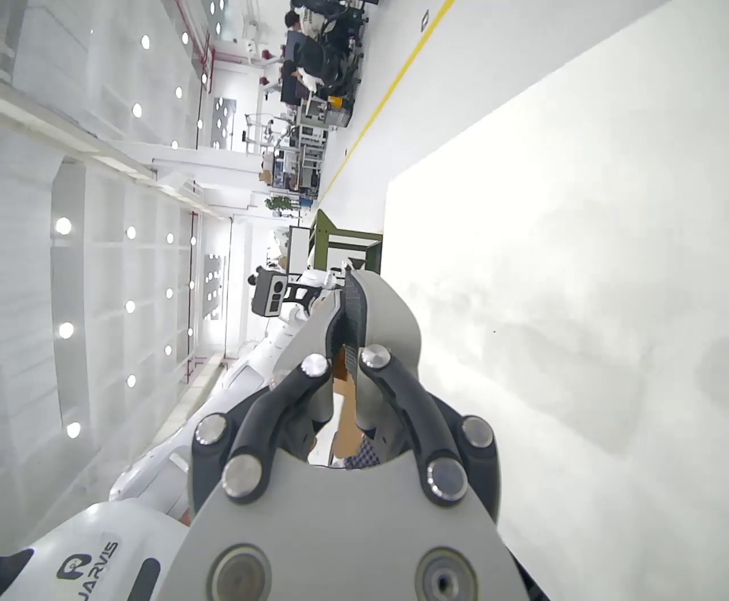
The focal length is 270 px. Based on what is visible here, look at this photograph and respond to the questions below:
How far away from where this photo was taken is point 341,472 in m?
0.057

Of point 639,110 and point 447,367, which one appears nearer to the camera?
point 639,110

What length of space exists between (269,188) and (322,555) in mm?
4853

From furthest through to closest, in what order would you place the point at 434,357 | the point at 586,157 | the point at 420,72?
1. the point at 420,72
2. the point at 434,357
3. the point at 586,157

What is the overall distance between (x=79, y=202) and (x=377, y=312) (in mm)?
5188

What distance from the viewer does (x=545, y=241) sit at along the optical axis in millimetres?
308

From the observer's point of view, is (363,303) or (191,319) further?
(191,319)

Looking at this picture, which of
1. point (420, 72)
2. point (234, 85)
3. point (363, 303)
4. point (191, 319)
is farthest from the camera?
point (191, 319)

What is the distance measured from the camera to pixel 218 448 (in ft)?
0.205

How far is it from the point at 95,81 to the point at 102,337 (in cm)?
355.2

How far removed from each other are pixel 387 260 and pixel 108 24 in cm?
538.8

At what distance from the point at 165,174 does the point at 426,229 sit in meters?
5.157

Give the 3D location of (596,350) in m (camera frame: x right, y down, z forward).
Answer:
(0.223, 0.065, 0.248)

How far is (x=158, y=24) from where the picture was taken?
3.890 meters

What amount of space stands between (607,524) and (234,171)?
506.5 centimetres

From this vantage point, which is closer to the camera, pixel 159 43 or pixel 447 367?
pixel 447 367

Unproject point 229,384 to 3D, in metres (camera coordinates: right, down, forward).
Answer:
(-0.306, 0.232, 0.602)

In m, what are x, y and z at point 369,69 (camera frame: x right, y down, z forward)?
(0.043, -1.912, 2.375)

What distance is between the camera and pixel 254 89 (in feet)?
16.017

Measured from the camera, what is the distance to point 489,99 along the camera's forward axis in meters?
1.082

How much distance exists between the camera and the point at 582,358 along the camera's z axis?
0.855 ft

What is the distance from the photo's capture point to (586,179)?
264mm

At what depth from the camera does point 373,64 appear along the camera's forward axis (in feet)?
7.455
